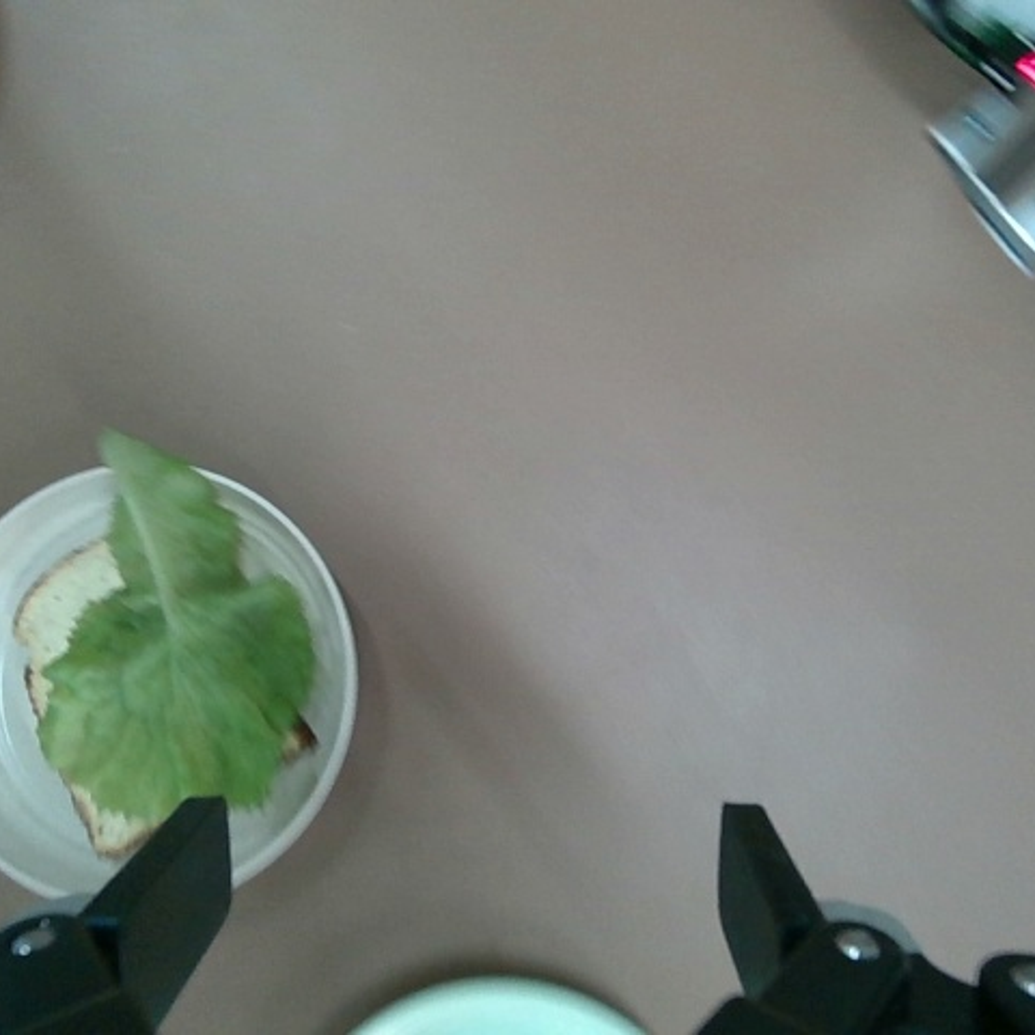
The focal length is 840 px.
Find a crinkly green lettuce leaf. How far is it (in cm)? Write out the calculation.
Position in the image: (180, 678)
Opposite edges: (143, 819), (219, 504)
Span in pixels = √((219 - 143)² + (819 - 504)²) = 324 px
Actual span ≈ 13.1 cm
Distance from the camera = focal length · actual span / span in pixels = 840 · 13.1 / 324 = 34.0 cm
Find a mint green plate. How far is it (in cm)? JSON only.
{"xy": [477, 1003], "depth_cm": 35.7}
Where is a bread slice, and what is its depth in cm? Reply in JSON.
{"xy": [85, 576], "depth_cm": 38.9}
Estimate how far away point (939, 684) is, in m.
0.390
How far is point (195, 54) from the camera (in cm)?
43.4
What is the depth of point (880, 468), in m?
0.402
